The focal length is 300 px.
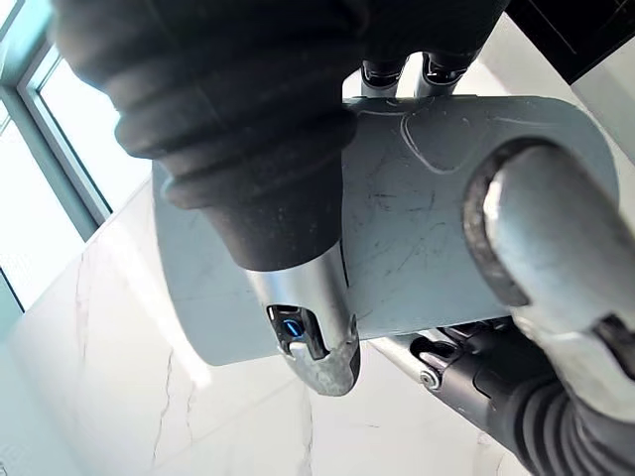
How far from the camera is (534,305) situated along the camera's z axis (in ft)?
0.24

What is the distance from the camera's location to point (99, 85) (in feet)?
0.16

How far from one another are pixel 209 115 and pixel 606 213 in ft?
0.29

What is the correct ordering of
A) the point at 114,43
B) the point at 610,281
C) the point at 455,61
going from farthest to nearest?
the point at 455,61
the point at 610,281
the point at 114,43

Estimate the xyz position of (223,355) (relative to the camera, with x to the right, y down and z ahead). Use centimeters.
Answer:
(-2.6, 3.2, 9.1)

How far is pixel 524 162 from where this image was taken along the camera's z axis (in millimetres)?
70

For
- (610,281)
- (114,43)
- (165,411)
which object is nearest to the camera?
(114,43)

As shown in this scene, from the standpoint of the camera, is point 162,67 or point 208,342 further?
point 208,342

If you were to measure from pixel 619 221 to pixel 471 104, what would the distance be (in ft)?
0.17

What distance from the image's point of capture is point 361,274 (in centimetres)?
8.6

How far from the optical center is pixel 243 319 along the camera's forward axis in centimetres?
8.7

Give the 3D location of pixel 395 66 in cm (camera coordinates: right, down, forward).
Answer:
(3.0, -6.5, 10.5)

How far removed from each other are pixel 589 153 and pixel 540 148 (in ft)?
0.14

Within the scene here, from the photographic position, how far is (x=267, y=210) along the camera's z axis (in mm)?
57

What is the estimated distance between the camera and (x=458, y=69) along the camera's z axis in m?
0.11

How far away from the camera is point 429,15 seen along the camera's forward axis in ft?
0.23

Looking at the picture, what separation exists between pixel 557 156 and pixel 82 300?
913 mm

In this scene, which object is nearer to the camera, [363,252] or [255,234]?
[255,234]

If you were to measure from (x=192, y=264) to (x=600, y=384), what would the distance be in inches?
4.28

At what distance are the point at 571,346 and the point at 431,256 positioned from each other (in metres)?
0.04

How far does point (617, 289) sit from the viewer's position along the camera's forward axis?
6.7 centimetres

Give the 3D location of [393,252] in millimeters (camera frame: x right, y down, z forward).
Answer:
(24, 1, 86)
